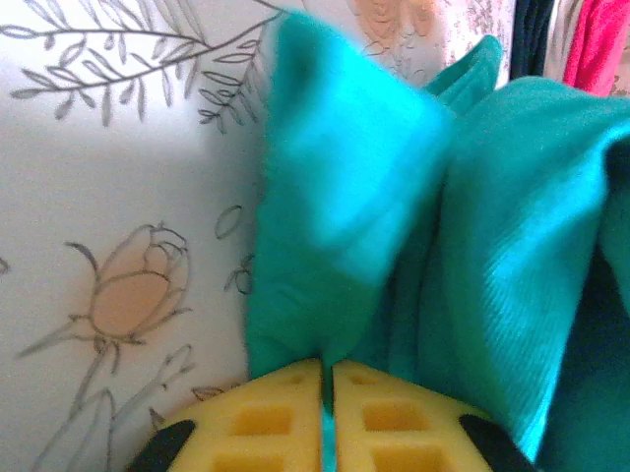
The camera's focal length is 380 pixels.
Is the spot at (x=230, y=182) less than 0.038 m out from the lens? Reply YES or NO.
NO
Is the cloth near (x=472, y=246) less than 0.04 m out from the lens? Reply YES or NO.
NO
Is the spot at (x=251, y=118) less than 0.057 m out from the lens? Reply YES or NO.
NO
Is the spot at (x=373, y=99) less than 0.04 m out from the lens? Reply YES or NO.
NO
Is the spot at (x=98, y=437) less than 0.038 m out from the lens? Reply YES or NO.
NO
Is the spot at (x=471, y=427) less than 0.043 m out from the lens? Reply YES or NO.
NO
